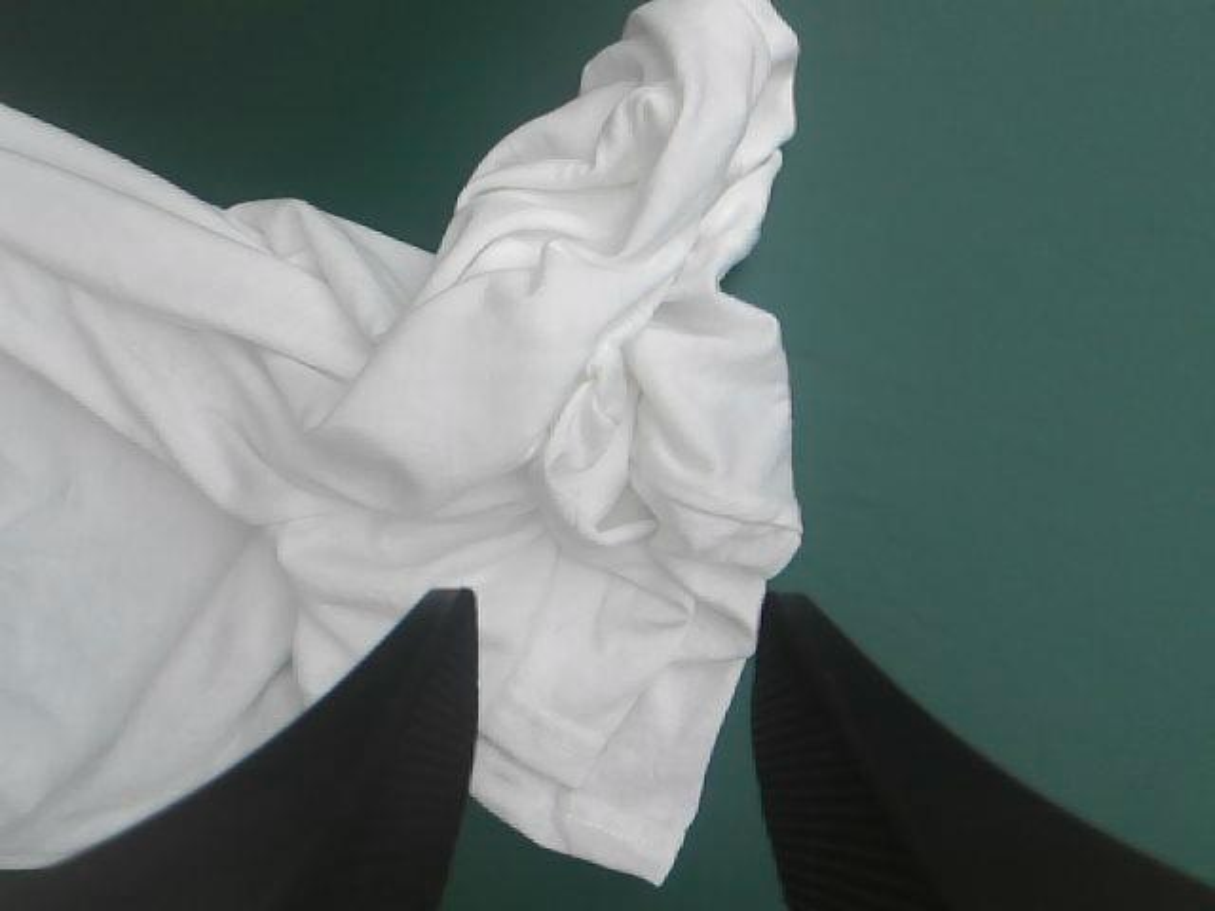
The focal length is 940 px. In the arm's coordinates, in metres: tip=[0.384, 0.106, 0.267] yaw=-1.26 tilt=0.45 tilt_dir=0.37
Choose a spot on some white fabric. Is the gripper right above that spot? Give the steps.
White fabric: at (285, 422)
Spot straight below the gripper: (620, 556)
Error right in the image ≈ -0.111 m
Error up in the image ≈ 0.042 m
Image right, in the arm's axes = (cos(yaw), sin(yaw)) = (cos(-1.26), sin(-1.26)) = (0.306, -0.952)
Image up, in the arm's axes = (-sin(yaw), cos(yaw)) = (0.952, 0.306)
Move = error right · image right + error up · image up = -0.111 · (0.306, -0.952) + 0.042 · (0.952, 0.306) = (0.006, 0.119) m
New position = tip + move = (0.384, 0.106) + (0.006, 0.119) = (0.390, 0.225) m
Distance to move = √(0.006² + 0.119²) = 0.119 m
Lined up (within 0.02 m)? 0.119 ≥ 0.02, so no
